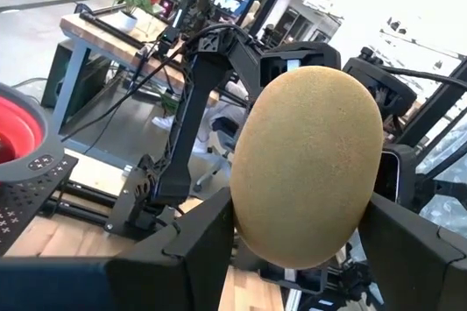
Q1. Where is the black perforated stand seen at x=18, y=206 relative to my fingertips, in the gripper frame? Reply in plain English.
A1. Shift 0.329 m to the left, 0.127 m down and 0.216 m forward.

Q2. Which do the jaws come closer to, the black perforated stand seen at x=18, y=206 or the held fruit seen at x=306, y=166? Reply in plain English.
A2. Closer one's the held fruit.

